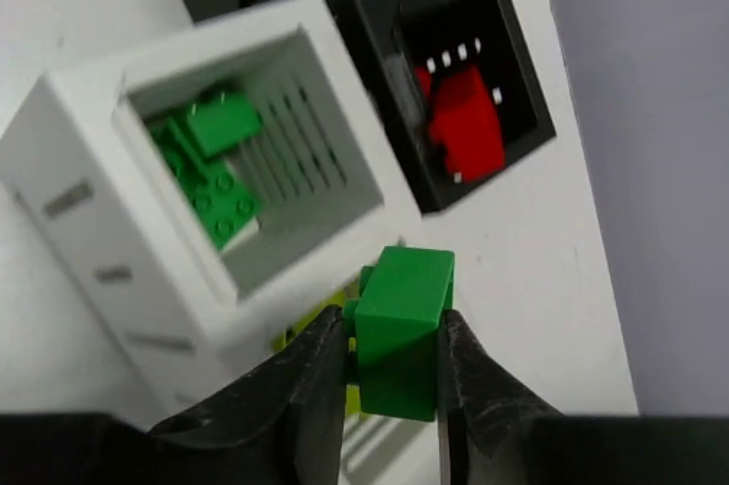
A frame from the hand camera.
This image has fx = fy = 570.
Planning a pinch grasp on the white container located at x=194, y=313: how wide is it? Reply in plain English.
=> The width across the white container located at x=194, y=313 works out to 3.9 inches.
longest dimension the white container located at x=194, y=313
Reply in plain English.
=> The object referred to as the white container located at x=194, y=313 is roughly 6.0 inches long.
Depth reading at the white container located at x=194, y=313? Reply in plain English.
=> The white container located at x=194, y=313 appears at a camera distance of 7.1 inches.
Give the depth of the green lego located at x=406, y=291 relative to the camera. Reply in plain English.
=> The camera sees the green lego located at x=406, y=291 at a depth of 5.5 inches.
